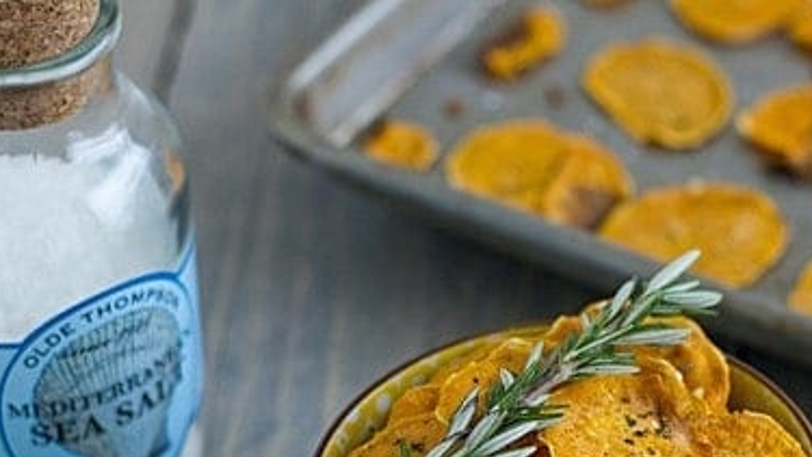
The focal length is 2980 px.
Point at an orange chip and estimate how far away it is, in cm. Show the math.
Location: (704, 228)
Edges: (605, 219), (787, 239)
Apparent size = sqrt((787 - 605)^2 + (239 - 219)^2) = 183 px
Real size ≈ 5.1 cm
Distance = focal length * real size / apparent size = 2980 * 5.1 / 183 = 83.0 cm
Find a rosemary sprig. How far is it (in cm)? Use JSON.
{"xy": [499, 429], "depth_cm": 62.9}
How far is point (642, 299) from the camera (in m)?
0.650
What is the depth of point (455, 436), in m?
0.631
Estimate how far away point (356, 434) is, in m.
0.673
